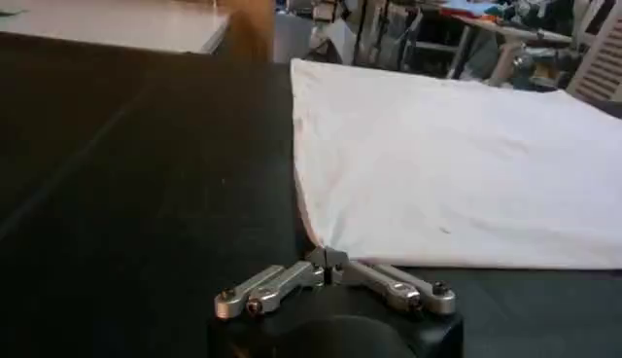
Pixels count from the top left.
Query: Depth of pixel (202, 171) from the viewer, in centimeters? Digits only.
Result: 30.3
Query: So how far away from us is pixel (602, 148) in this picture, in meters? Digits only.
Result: 0.445
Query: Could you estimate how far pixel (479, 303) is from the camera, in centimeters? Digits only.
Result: 21.3
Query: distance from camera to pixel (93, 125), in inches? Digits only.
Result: 13.7
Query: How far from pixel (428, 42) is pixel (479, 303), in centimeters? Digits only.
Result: 426.8
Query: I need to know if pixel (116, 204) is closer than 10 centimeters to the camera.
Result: No.
